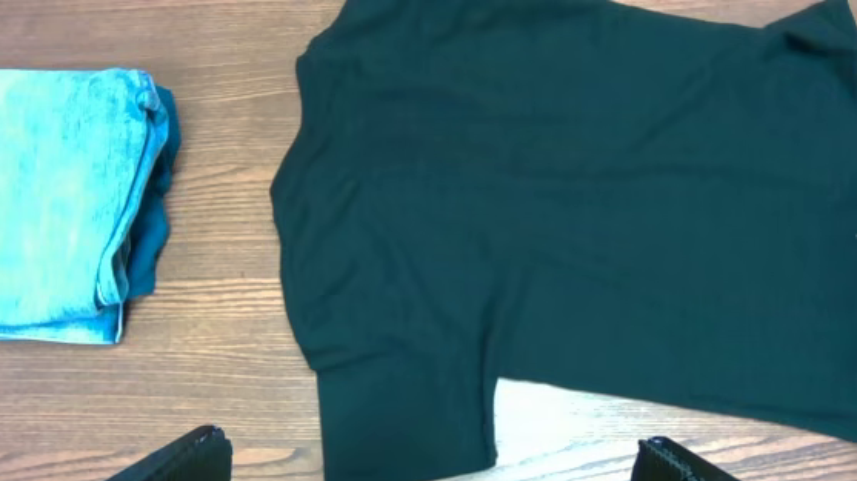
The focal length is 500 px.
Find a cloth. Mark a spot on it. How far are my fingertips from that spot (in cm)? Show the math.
Where the fingertips would meet: at (430, 454), depth ≈ 9.5 cm
Cloth: at (59, 137), depth ≈ 43.4 cm
Forward = object depth - fingertip depth = 43.4 - 9.5 = 33.9 cm
Right of the fingertips ≈ -32.9 cm
Down from the fingertips ≈ -15.7 cm
Straight-line distance = sqrt(forward^2 + right^2 + down^2) = sqrt(33.9^2 + (-32.9)^2 + (-15.7)^2) = 49.8 cm
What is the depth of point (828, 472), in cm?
44.6
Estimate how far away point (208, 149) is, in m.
0.530
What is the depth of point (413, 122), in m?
0.532
